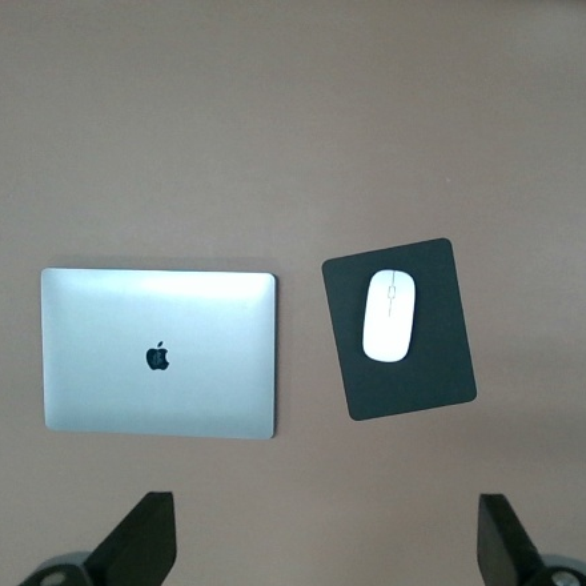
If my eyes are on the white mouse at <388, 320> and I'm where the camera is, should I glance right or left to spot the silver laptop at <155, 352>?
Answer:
left
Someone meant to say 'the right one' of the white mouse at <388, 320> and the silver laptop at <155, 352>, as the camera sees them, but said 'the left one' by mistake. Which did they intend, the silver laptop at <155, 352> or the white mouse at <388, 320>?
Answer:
the white mouse
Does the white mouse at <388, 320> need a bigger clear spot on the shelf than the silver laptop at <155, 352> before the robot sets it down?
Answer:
no
